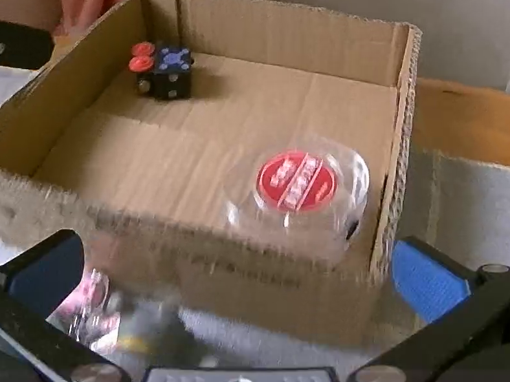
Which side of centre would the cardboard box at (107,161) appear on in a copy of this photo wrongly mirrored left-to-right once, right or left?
right

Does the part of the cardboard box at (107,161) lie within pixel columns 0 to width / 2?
yes

